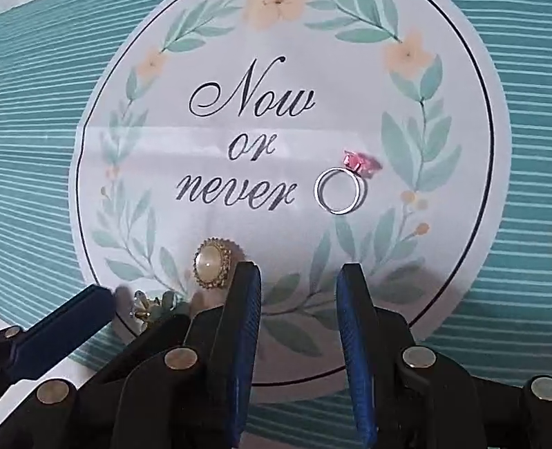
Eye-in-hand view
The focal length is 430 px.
how far the surface at (155, 421) from the pearl brooch seen at (214, 263)
1. 4.0 inches 2. 6.8 inches 3. 11.7 inches 4. 20.2 inches
=> 1
Let me know the depth of the surface at (222, 190).
1. 11.0 inches 2. 29.9 inches 3. 6.7 inches 4. 18.1 inches
=> 3
Could you check which is nearer to the camera, the surface at (328, 263) or the surface at (211, 355)?
1. the surface at (328, 263) 2. the surface at (211, 355)
=> 2
What's the camera depth reading for the pearl brooch seen at (214, 263)?
1. 3.1 inches 2. 6.5 inches
=> 2
